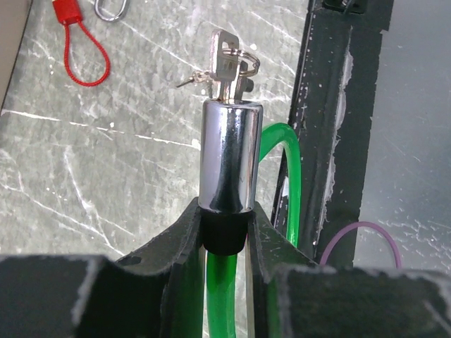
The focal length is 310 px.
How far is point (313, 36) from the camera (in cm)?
47.7
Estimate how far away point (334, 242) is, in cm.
43.6
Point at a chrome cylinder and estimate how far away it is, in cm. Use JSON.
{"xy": [232, 120], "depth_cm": 10.2}
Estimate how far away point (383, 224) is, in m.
0.447
